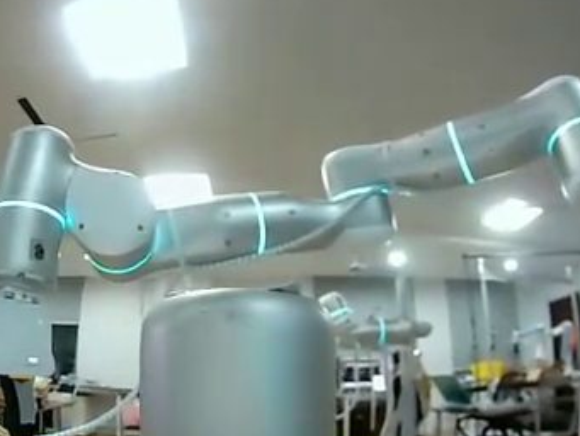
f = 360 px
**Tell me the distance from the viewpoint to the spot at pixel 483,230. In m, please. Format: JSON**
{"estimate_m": 4.14}

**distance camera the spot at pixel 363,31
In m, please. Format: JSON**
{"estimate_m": 1.85}

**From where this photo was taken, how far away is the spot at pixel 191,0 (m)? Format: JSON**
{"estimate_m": 1.60}

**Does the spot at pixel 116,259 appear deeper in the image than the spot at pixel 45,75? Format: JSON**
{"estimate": false}

